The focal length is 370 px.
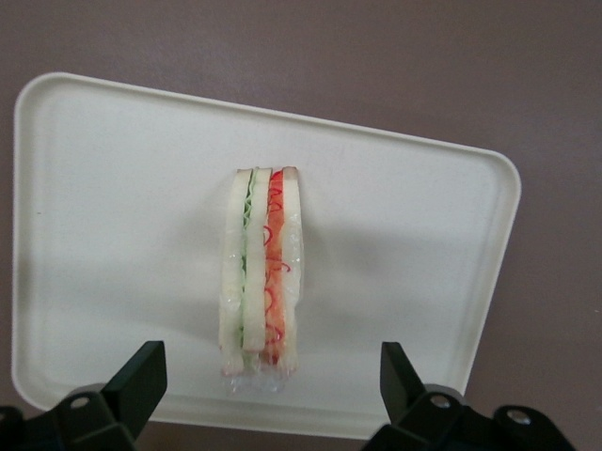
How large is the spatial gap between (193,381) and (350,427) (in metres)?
0.147

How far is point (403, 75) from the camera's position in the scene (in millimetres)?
270

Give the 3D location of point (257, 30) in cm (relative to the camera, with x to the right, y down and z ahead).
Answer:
(-3.3, -14.2, 25.7)

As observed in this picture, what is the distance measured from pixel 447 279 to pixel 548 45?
0.194m

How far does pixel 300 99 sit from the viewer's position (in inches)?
10.57

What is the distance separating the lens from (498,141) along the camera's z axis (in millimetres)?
285

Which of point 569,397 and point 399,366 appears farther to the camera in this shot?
point 569,397

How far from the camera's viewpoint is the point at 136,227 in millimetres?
279

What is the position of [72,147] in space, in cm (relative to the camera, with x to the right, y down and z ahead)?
(-16.8, -6.0, 26.4)

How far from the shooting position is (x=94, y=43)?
0.828 ft

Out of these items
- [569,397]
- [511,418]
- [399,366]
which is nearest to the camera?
[511,418]

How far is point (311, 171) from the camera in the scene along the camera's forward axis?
0.279 m

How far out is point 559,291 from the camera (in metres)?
0.316

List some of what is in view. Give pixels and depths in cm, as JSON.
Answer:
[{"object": "sandwich", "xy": [260, 272], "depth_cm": 21.8}]

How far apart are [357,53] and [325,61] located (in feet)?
0.080

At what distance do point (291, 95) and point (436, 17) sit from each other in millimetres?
120

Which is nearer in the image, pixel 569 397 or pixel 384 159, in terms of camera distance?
pixel 384 159

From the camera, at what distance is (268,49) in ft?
0.853
